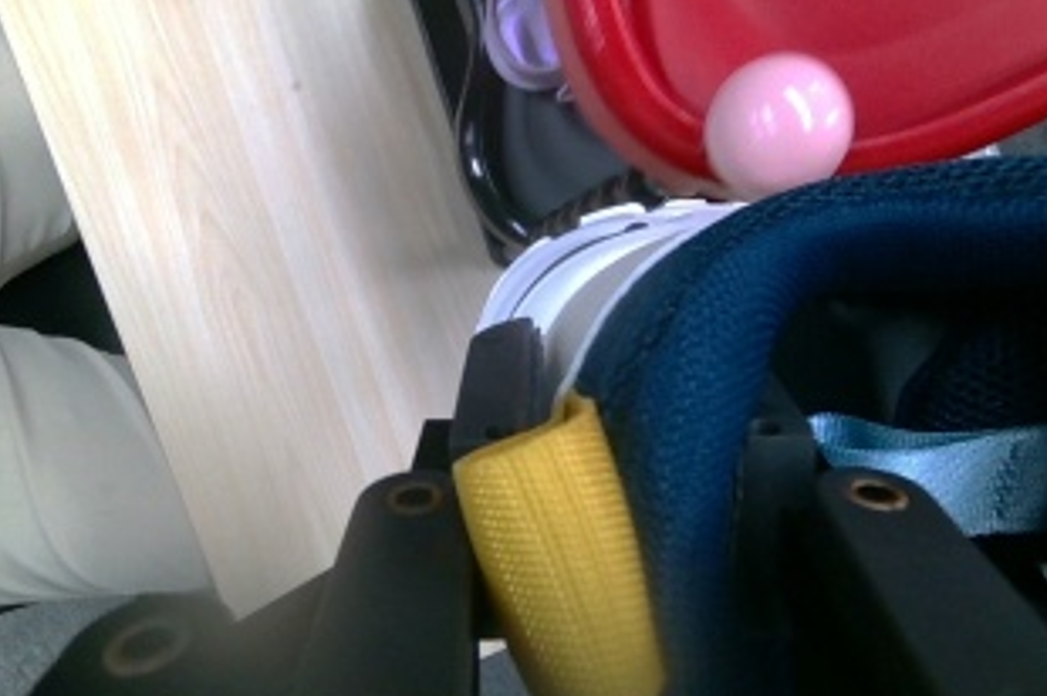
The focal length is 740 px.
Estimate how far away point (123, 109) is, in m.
0.444
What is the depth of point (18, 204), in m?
0.535
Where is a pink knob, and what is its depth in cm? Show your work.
Position in the image: (778, 119)
Edges: (707, 144), (849, 101)
Size in pixels = sqrt((849 - 707)^2 + (144 - 101)^2) = 148 px
True size: about 3.1 cm
Depth = focal length * true size / size in pixels = 740 * 3.1 / 148 = 15.5 cm
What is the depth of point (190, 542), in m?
0.524
